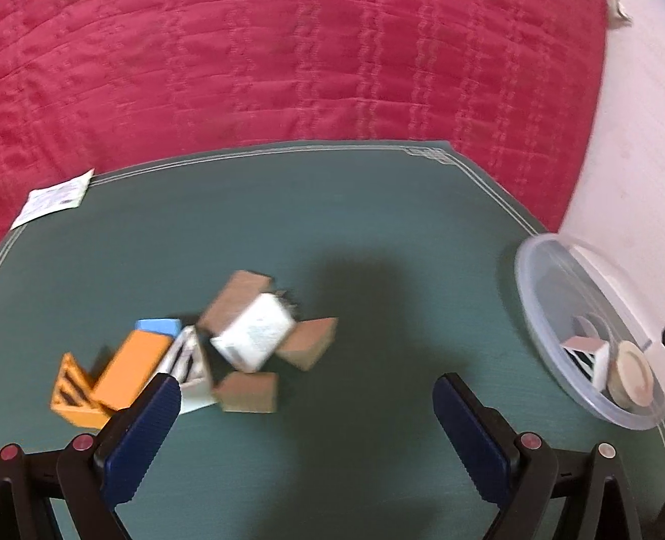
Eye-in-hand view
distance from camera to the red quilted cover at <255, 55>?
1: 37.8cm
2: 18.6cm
1
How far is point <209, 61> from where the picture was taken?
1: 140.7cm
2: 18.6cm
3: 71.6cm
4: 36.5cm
4
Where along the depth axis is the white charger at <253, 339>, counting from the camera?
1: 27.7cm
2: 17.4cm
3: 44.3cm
2
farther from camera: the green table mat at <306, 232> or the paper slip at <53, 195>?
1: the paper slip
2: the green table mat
1
